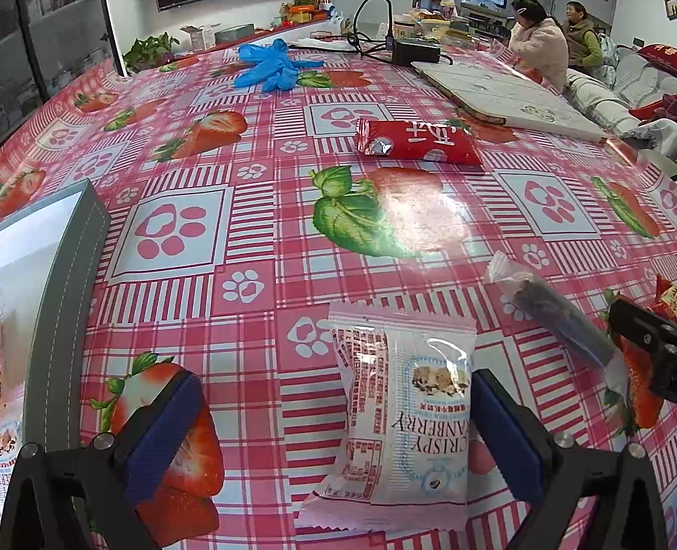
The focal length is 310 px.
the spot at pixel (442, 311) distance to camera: 5.1 in.
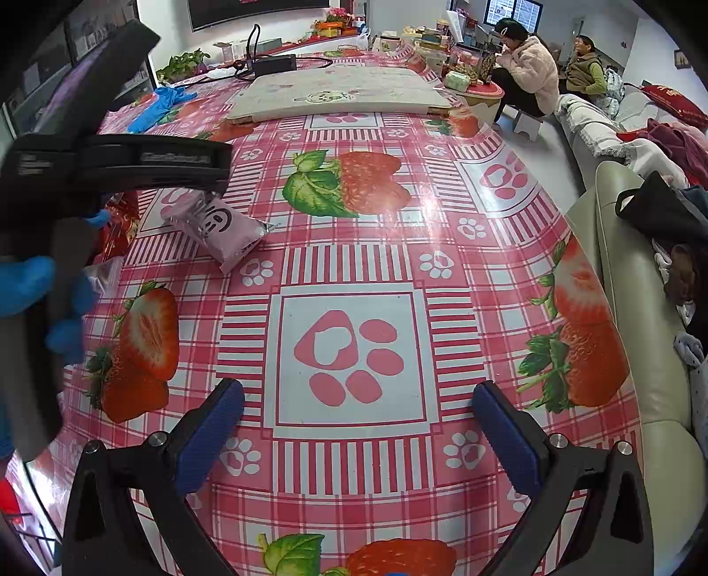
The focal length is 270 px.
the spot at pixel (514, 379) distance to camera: 4.4 in.
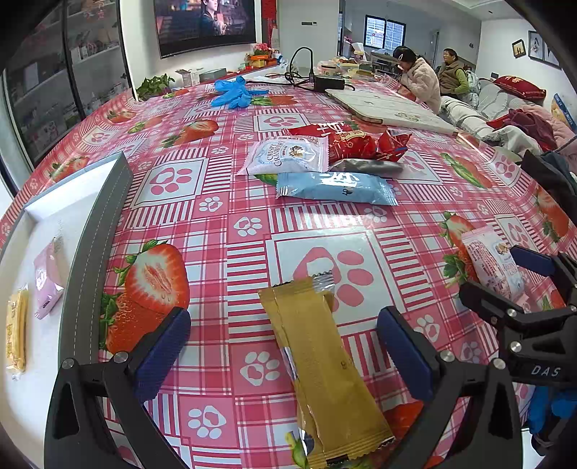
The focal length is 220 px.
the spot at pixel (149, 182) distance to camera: 7.4 in.
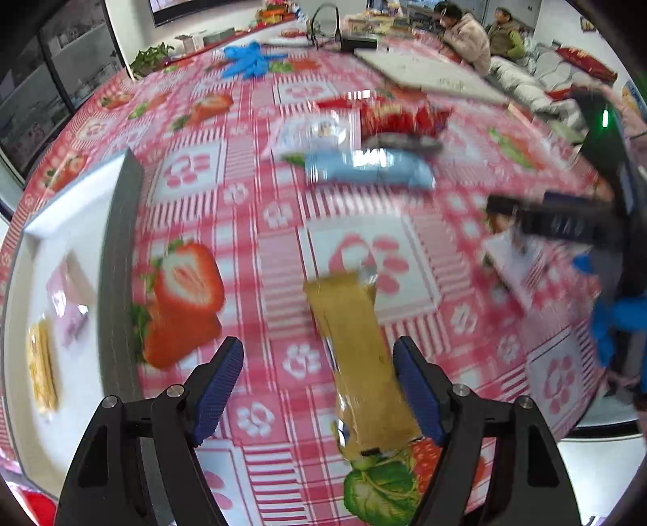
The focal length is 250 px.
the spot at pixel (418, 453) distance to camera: 3.8 in.
